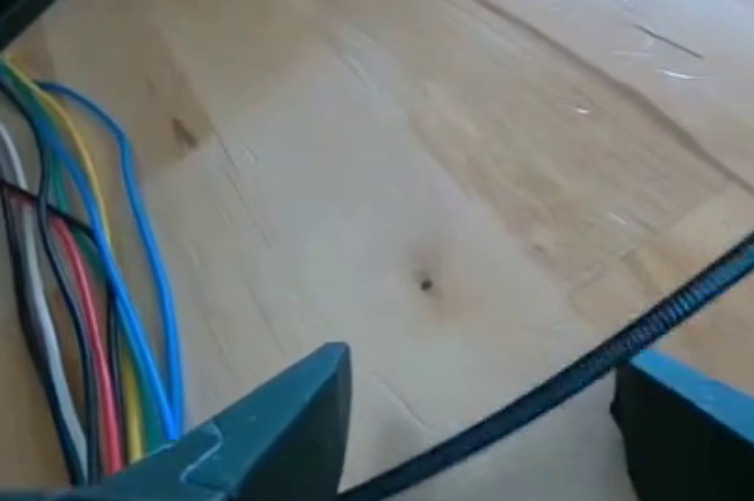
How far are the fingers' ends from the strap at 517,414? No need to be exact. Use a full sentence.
The gap from the gripper tips to the strap at 517,414 is around 0.01 m.
